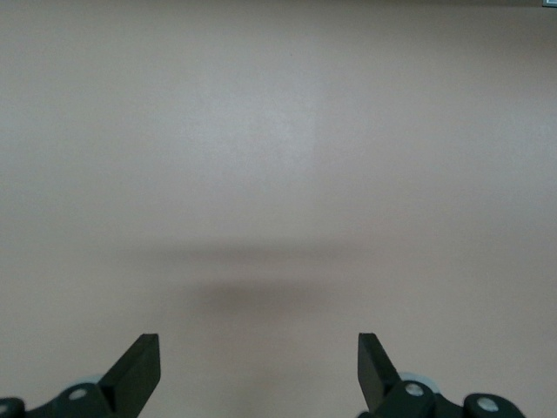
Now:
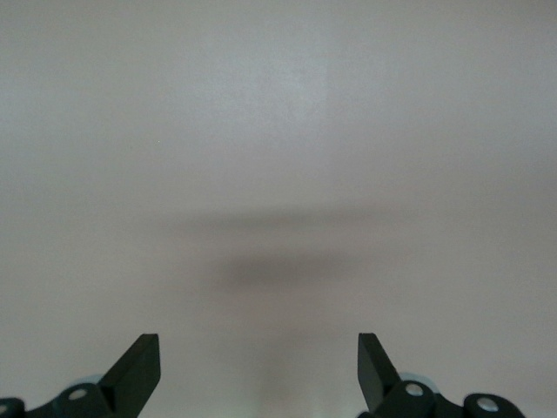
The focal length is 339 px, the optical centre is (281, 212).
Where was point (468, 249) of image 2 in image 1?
[439, 294]
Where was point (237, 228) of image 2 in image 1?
[221, 267]
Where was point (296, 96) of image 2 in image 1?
[285, 144]
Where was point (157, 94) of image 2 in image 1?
[152, 134]
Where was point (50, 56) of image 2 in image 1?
[48, 90]
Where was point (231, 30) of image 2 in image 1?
[229, 81]
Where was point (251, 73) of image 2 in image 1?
[244, 121]
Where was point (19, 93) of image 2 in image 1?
[12, 123]
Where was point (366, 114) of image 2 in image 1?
[349, 165]
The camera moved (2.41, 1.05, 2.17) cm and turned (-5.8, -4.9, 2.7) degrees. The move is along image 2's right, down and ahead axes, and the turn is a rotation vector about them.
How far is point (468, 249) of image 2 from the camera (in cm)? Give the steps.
Match in image 1: (439, 294)
Lens distortion: small
With the camera's turn undone = (439, 294) rotated by (5.8, 4.9, -2.7) degrees = (476, 253)
Disparity in x = 476 - 468 = 8 px, too small to triangulate
Estimated depth ≈ 56.9 cm
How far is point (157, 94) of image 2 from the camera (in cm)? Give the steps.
Match in image 1: (152, 134)
Lens distortion: small
With the camera's turn undone = (152, 134) rotated by (5.8, 4.9, -2.7) degrees = (177, 105)
Disparity in x = 177 - 157 = 20 px
Pixels from centre = 177 - 281 = -104 px
Depth = (focal length × move right - pixels from centre × move ahead) / disparity = (339 × 2.41 - (-104) × 2.17) / 20 = (816.99 - (-225.68)) / 20 = 1042.67 / 20 = 52.1 cm
